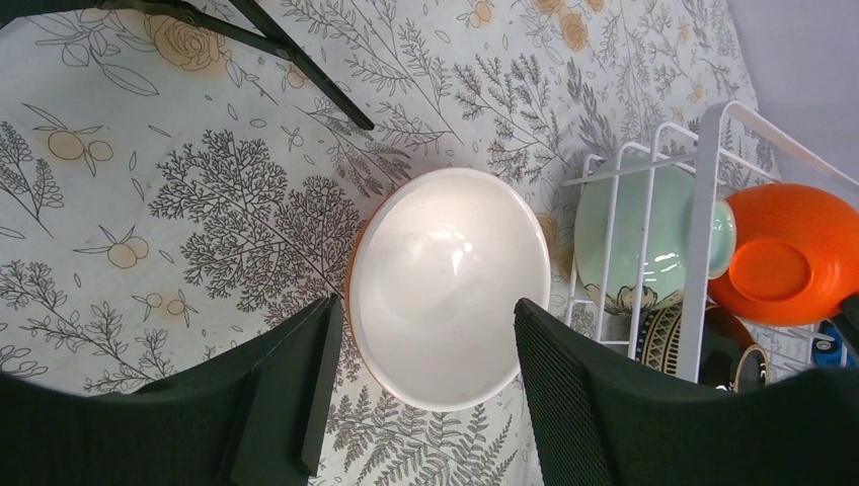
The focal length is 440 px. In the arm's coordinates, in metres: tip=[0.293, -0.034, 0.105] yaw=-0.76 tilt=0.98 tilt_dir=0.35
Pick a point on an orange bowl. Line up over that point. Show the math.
Orange bowl: at (788, 280)
Going straight down, the gripper lands at: (326, 277)
Error right in the image ~ 0.308 m
Error up in the image ~ -0.011 m
Image right, in the arm's axes = (cos(yaw), sin(yaw)) = (cos(-0.76), sin(-0.76)) = (0.725, -0.689)
Image up, in the arm's axes = (-sin(yaw), cos(yaw)) = (0.689, 0.725)
Move = error right * image right + error up * image up = 0.308 * (0.725, -0.689) + (-0.011) * (0.689, 0.725) = (0.216, -0.220) m
Goal = tip + move = (0.293, -0.034) + (0.216, -0.220) = (0.509, -0.254) m
Length of the move = sqrt(0.216**2 + (-0.220)**2) = 0.308 m
Lined up before moving (within 0.02 m)? 0.308 >= 0.02, so no
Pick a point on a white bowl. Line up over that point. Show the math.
White bowl: at (452, 253)
Going straight down, the gripper lands at: (326, 277)
Error right in the image ~ 0.072 m
Error up in the image ~ 0.012 m
Image right, in the arm's axes = (cos(yaw), sin(yaw)) = (cos(-0.76), sin(-0.76)) = (0.725, -0.689)
Image up, in the arm's axes = (-sin(yaw), cos(yaw)) = (0.689, 0.725)
Move = error right * image right + error up * image up = 0.072 * (0.725, -0.689) + 0.012 * (0.689, 0.725) = (0.060, -0.041) m
Goal = tip + move = (0.293, -0.034) + (0.060, -0.041) = (0.353, -0.075) m
Length of the move = sqrt(0.060**2 + (-0.041)**2) = 0.073 m
Lined up before moving (within 0.02 m)? 0.073 >= 0.02, so no
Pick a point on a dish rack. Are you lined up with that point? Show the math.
Dish rack: at (699, 162)
Going straight down, the gripper lands at: (326, 277)
Error right in the image ~ 0.158 m
Error up in the image ~ 0.060 m
Image right, in the arm's axes = (cos(yaw), sin(yaw)) = (cos(-0.76), sin(-0.76)) = (0.725, -0.689)
Image up, in the arm's axes = (-sin(yaw), cos(yaw)) = (0.689, 0.725)
Move = error right * image right + error up * image up = 0.158 * (0.725, -0.689) + 0.060 * (0.689, 0.725) = (0.156, -0.065) m
Goal = tip + move = (0.293, -0.034) + (0.156, -0.065) = (0.449, -0.099) m
Length of the move = sqrt(0.156**2 + (-0.065)**2) = 0.169 m
Lined up (within 0.02 m)? 0.169 >= 0.02, so no
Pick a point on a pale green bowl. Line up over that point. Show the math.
Pale green bowl: at (667, 260)
Going straight down, the gripper lands at: (326, 277)
Error right in the image ~ 0.197 m
Error up in the image ~ 0.006 m
Image right, in the arm's axes = (cos(yaw), sin(yaw)) = (cos(-0.76), sin(-0.76)) = (0.725, -0.689)
Image up, in the arm's axes = (-sin(yaw), cos(yaw)) = (0.689, 0.725)
Move = error right * image right + error up * image up = 0.197 * (0.725, -0.689) + 0.006 * (0.689, 0.725) = (0.147, -0.131) m
Goal = tip + move = (0.293, -0.034) + (0.147, -0.131) = (0.440, -0.165) m
Length of the move = sqrt(0.147**2 + (-0.131)**2) = 0.197 m
Lined up before moving (within 0.02 m)? 0.197 >= 0.02, so no
